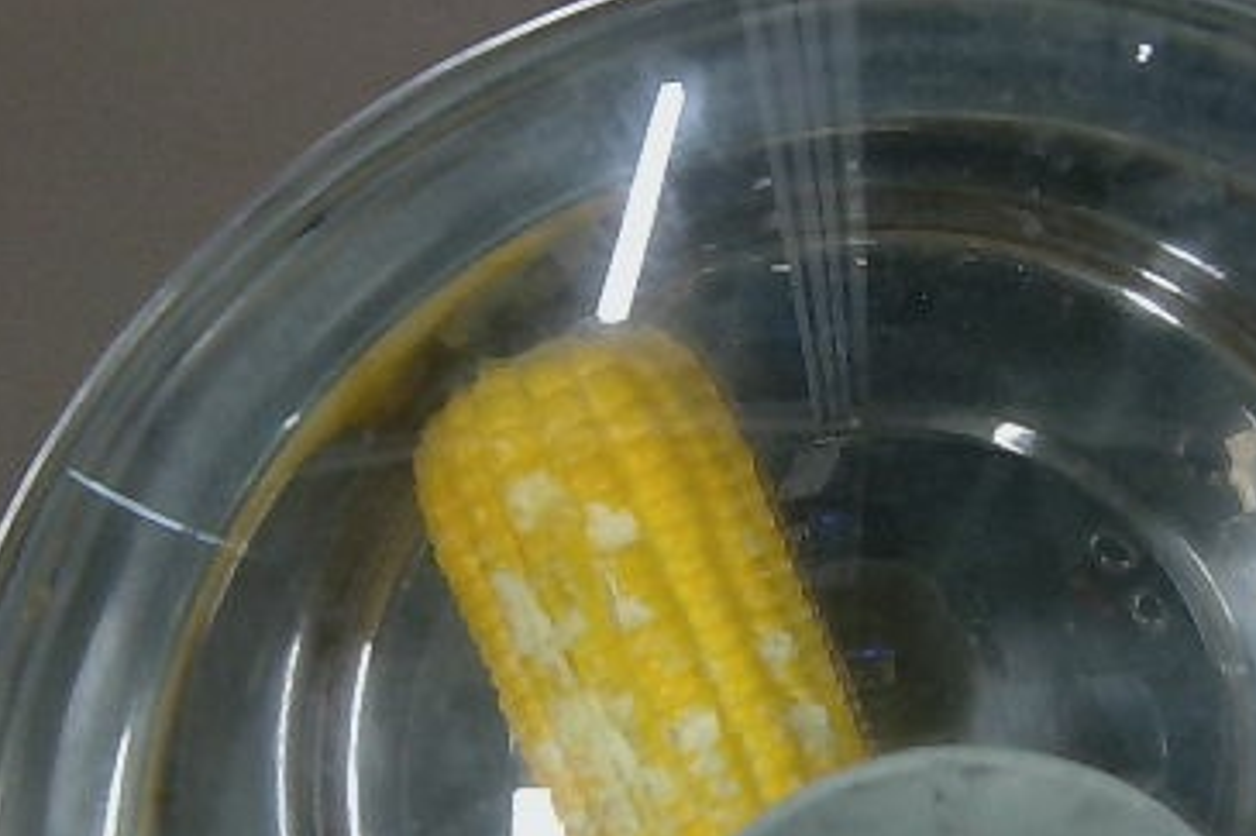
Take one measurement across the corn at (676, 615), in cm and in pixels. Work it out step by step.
Real span: about 4.7 cm
Opposite edges: (499, 693), (793, 565)
Span in the image = sqrt((793 - 499)^2 + (693 - 565)^2) = 321 px
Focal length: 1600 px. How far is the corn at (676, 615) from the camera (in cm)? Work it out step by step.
Depth = focal length * real span / span in the image = 1600 * 4.7 / 321 = 23.4 cm
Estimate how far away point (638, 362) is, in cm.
23.1
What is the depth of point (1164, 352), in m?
0.26
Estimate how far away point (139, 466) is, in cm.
19.0
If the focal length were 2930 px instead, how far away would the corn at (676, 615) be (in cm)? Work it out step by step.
Depth = focal length * real span / span in the image = 2930 * 4.7 / 321 = 42.9 cm
